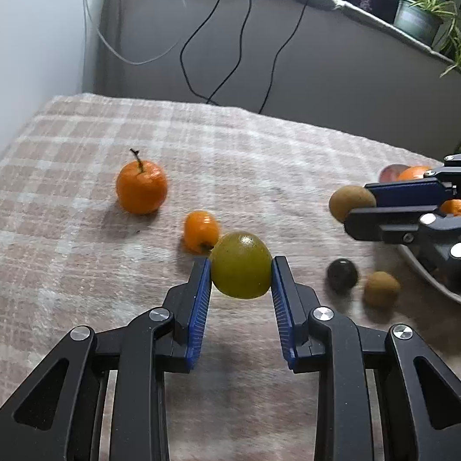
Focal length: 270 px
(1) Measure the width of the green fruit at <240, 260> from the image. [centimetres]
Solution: Something like 2.6 cm.
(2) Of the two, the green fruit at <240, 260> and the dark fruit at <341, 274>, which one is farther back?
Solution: the dark fruit
